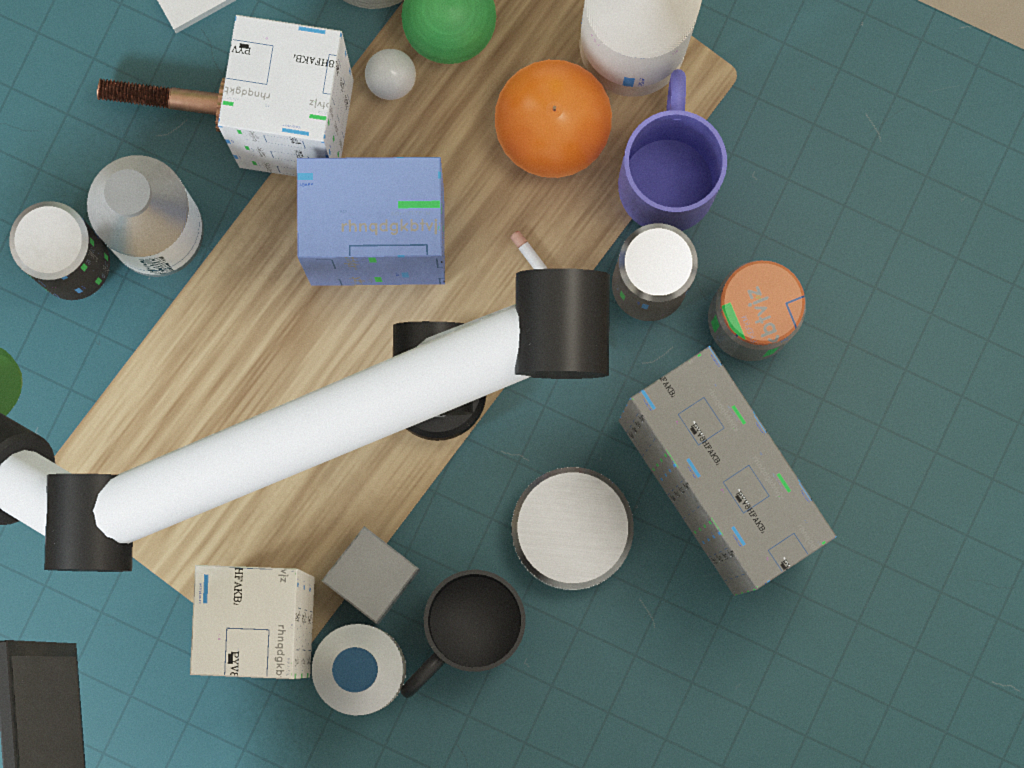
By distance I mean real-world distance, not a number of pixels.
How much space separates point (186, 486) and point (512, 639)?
1.450ft

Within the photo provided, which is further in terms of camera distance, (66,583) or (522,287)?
(66,583)

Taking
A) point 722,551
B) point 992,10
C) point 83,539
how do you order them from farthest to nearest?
point 992,10 → point 722,551 → point 83,539

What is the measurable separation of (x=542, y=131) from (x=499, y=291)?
0.130m

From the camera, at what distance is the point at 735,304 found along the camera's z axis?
7.313 ft

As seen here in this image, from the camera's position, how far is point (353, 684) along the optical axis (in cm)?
218.5

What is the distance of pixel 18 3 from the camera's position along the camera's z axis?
7.726 feet

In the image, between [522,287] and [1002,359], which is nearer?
[522,287]

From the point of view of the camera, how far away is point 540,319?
5.999 ft

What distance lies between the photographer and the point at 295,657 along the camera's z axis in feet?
6.992

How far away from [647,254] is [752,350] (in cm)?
10.9

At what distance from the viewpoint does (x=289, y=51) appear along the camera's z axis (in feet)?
7.089

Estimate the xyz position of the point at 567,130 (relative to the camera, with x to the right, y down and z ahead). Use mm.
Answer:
(38, -175, 2272)

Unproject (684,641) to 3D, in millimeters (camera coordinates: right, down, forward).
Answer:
(121, 181, 2319)

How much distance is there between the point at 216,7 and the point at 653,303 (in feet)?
1.290

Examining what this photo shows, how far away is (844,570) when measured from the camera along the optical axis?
2.324 metres

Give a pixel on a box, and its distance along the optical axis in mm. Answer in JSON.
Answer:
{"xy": [724, 473], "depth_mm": 2126}

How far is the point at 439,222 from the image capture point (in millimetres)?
2175
